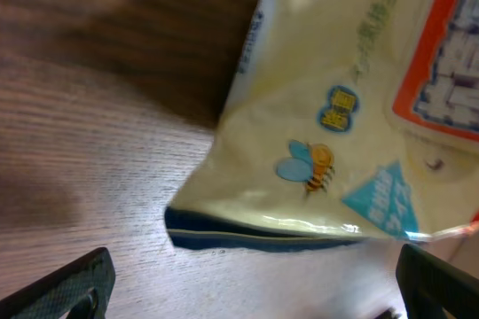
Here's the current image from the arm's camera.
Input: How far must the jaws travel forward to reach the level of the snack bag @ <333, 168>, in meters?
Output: About 0.02 meters, forward only.
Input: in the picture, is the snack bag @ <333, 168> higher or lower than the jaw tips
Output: In the picture, the snack bag @ <333, 168> appears higher than the jaw tips.
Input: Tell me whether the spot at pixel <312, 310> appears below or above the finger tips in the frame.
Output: The spot at pixel <312, 310> appears below the finger tips in the frame.
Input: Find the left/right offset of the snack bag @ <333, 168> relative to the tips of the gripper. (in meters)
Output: 0.03 meters right, roughly.
